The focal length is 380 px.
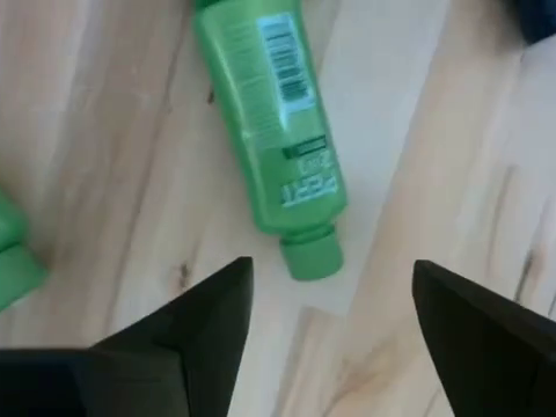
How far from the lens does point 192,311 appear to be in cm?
7.2

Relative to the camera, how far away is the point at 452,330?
0.265 ft

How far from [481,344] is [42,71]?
163 mm

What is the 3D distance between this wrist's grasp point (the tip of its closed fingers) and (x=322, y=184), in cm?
3.7

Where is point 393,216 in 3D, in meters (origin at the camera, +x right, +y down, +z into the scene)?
(0.050, 0.003, 0.161)

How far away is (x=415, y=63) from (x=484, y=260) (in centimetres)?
9.4

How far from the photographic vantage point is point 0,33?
0.138 meters

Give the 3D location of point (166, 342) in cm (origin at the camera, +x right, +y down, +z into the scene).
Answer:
(-1.8, 2.2, 6.1)

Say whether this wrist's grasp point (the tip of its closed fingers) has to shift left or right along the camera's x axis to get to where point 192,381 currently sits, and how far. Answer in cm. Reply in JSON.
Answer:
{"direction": "left", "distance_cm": 3.1}

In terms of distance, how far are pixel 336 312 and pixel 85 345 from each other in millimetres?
105

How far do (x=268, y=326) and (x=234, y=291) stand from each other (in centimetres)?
8.4

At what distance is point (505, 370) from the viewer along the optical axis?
0.063 metres

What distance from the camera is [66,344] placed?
15.6cm

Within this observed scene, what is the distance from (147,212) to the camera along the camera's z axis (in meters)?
0.152

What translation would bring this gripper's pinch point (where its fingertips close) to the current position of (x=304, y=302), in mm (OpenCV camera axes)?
(-5, 22, 55)

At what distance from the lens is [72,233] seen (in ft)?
0.493

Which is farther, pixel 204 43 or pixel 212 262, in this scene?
pixel 212 262

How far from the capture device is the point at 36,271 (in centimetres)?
14.0

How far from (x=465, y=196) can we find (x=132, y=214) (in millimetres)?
141

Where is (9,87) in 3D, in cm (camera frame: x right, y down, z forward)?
(-9.7, -4.4, 14.1)

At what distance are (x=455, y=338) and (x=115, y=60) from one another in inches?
5.68

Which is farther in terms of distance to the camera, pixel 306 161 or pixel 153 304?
pixel 153 304

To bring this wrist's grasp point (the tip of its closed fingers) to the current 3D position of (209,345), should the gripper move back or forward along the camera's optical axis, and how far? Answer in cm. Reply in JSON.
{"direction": "back", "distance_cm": 3.7}

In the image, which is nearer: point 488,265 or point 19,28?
point 19,28

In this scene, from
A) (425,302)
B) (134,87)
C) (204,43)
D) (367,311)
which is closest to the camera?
(425,302)

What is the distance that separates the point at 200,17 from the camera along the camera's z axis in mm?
121

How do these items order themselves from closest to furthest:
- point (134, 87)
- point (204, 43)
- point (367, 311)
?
point (204, 43) < point (134, 87) < point (367, 311)
